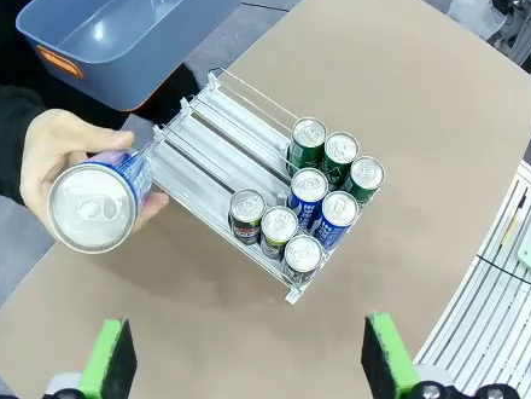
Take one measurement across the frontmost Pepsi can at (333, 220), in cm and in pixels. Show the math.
True span ≈ 4.2 cm
Endpoints: (321, 215), (349, 226)
Apparent span = sqrt((349 - 321)^2 + (226 - 215)^2) = 30 px
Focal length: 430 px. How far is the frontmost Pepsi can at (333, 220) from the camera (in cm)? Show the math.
Distance from the camera = focal length * true span / apparent span = 430 * 4.2 / 30 = 60.2 cm
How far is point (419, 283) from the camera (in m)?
0.69
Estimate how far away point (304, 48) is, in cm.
86.7
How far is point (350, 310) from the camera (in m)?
0.68
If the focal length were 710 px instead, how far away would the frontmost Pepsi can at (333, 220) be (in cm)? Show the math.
Distance from the camera = focal length * true span / apparent span = 710 * 4.2 / 30 = 99.4 cm
